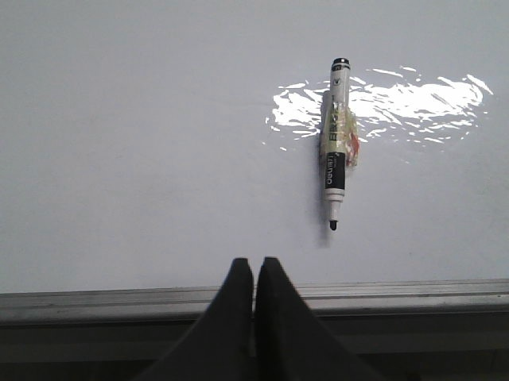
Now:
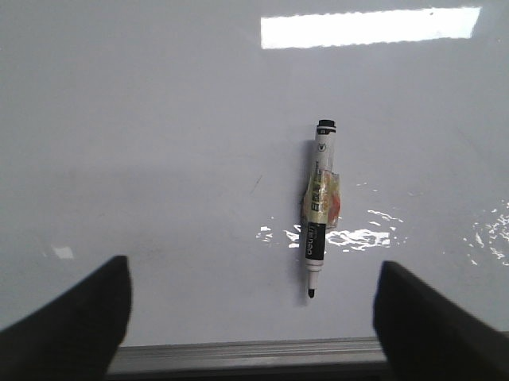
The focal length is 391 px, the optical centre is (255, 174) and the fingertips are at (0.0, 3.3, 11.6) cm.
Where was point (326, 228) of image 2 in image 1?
[346, 160]
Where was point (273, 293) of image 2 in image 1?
[292, 233]
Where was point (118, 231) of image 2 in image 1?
[133, 173]
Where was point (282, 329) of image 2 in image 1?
[303, 271]
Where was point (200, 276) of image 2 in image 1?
[215, 217]
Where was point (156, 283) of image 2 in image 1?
[169, 224]
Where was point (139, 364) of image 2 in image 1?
[146, 307]
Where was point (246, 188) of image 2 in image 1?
[262, 132]
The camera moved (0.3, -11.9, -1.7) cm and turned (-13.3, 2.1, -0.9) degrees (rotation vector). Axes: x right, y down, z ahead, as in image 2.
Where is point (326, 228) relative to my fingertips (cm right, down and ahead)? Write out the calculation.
Same point in image 1: (346, 160)
Lens distortion: small
With the camera's turn undone = (346, 160) rotated by (13.3, -2.1, 0.9) degrees = (335, 69)
Disparity in y = 69 - 228 = -159 px
Pixels from centre = 69 - 174 = -105 px
Depth = (focal length × move down - pixels from centre × move ahead) / disparity = (391 × (-11.9) - (-105) × (-1.7)) / (-159) = (-4652.9 - 178.5) / (-159) = -4831.4 / (-159) = 30.4 cm
Right of the camera = (x - centre x) × depth / focal length = (326 - 255) × 30.4 / 391 = 5.5 cm
Down from the camera = (y - centre y) × depth / focal length = (228 - 174) × 30.4 / 391 = 4.2 cm
Offset = (right, down, depth) - fingertips = (5.5, 4.2, 30.4) - (0.0, 3.3, 11.6) = (5.5, 0.9, 18.8) cm
Would the fingertips close on that exact spot? no
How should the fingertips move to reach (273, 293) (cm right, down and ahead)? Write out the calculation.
Same point in image 1: (292, 233)
Lens distortion: small
With the camera's turn undone = (292, 233) rotated by (13.3, -2.1, 0.9) degrees = (277, 142)
Disparity in y = 142 - 293 = -151 px
Pixels from centre = 142 - 174 = -32 px
Depth = (focal length × move down - pixels from centre × move ahead) / disparity = (391 × (-11.9) - (-32) × (-1.7)) / (-151) = (-4652.9 - 54.4) / (-151) = -4707.3 / (-151) = 31.2 cm
Right of the camera = (x - centre x) × depth / focal length = (273 - 255) × 31.2 / 391 = 1.4 cm
Down from the camera = (y - centre y) × depth / focal length = (293 - 174) × 31.2 / 391 = 9.5 cm
Offset = (right, down, depth) - fingertips = (1.4, 9.5, 31.2) - (0.0, 3.3, 11.6) = (1.4, 6.2, 19.6) cm
Would the fingertips close on that exact spot? no
